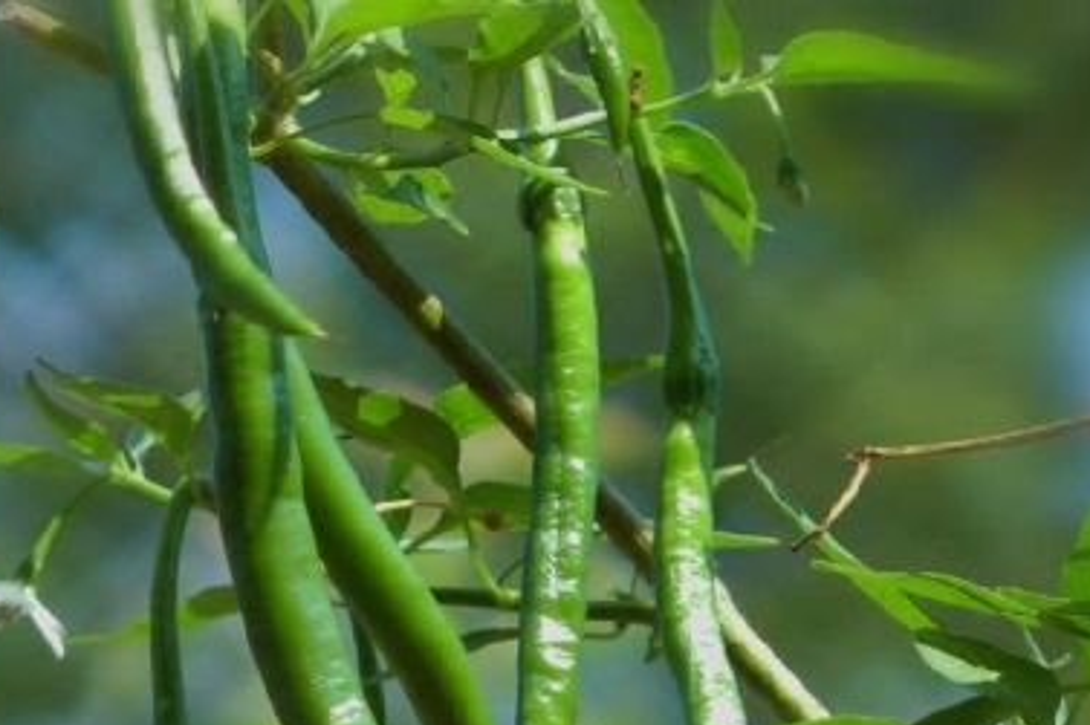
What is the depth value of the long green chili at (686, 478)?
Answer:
Around 79.5 centimetres.
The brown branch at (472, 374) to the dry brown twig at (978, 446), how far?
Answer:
Around 9.9 centimetres.
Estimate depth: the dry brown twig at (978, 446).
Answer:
Around 82.0 centimetres.
